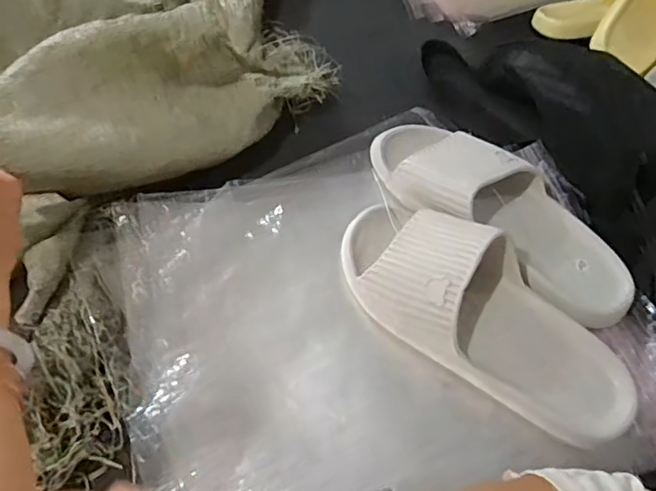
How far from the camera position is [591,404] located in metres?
0.41

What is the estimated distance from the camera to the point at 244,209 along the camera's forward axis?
518 millimetres

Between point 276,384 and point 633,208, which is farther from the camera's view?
point 633,208

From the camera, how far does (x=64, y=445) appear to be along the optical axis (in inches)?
16.78

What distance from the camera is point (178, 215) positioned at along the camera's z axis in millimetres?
496

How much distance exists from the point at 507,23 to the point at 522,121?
22.3 cm

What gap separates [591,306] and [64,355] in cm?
45.3

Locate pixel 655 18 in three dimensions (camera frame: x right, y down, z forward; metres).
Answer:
(0.408, -0.283, 0.652)

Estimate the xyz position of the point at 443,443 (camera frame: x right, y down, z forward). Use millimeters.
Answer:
(87, 147, 402)

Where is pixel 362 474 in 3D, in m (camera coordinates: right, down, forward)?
(0.025, 0.164, 0.390)

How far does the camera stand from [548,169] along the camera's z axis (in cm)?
57.7

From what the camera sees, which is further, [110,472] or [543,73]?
[543,73]

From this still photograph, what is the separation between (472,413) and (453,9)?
22.52 inches

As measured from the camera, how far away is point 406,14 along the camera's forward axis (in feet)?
2.49

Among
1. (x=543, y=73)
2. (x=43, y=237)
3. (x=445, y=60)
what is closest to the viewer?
(x=43, y=237)

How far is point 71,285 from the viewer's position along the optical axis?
0.49 meters

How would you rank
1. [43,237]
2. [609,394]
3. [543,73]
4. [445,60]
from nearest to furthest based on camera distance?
1. [609,394]
2. [43,237]
3. [543,73]
4. [445,60]

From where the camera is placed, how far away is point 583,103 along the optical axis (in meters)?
0.57

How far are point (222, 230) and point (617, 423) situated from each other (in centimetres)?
36.5

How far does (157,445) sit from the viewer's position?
42.5 centimetres

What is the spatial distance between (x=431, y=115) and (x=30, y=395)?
47.0cm

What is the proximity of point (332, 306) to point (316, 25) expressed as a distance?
49.4cm
